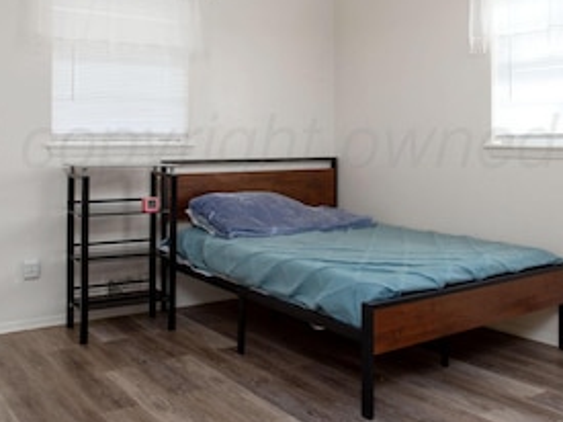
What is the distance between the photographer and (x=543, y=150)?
12.2 feet

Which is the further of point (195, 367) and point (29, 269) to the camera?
point (29, 269)

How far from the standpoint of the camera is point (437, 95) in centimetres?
436

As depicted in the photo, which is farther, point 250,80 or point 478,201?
point 250,80

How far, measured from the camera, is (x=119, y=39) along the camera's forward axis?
4270mm

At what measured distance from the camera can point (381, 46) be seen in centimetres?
481

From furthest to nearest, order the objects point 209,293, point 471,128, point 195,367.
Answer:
point 209,293 > point 471,128 > point 195,367

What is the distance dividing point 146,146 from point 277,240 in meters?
1.23

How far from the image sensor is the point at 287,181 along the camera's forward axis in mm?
4995

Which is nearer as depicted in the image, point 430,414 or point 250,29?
point 430,414

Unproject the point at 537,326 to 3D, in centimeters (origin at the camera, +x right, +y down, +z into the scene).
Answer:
(151, 67, 390)

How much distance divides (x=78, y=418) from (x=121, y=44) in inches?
95.4

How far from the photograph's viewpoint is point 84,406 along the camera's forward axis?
3005 millimetres

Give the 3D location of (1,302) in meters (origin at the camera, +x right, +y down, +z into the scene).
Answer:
(-1.69, 0.53, 4.10)

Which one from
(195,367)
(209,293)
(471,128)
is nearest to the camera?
(195,367)

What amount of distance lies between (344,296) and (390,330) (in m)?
0.24

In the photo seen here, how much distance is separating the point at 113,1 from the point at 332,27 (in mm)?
1856

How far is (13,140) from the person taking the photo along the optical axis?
404 centimetres

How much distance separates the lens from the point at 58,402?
305cm

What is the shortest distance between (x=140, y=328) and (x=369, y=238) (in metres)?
1.53

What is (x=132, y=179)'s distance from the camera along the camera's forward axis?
4434mm

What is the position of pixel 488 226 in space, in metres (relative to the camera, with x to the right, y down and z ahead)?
(1.30, 0.09, 4.10)

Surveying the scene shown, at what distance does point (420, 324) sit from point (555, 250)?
124 cm
